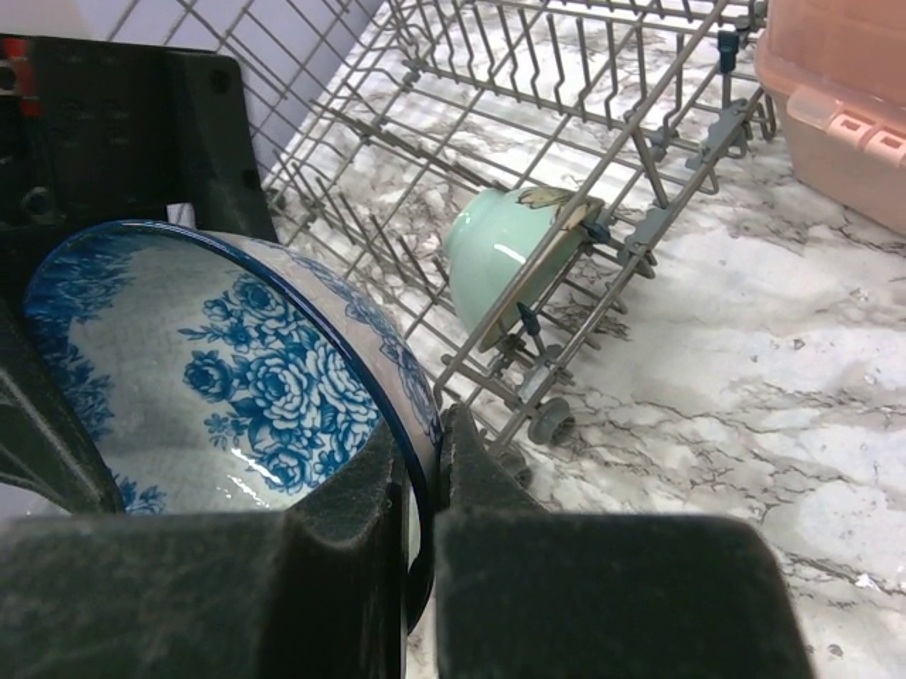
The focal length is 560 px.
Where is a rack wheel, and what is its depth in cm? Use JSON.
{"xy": [555, 420], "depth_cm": 36.6}
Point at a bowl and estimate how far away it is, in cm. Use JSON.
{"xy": [491, 239], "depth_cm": 31.0}
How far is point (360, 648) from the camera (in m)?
0.063
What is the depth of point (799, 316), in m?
0.343
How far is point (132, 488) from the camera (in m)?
0.165
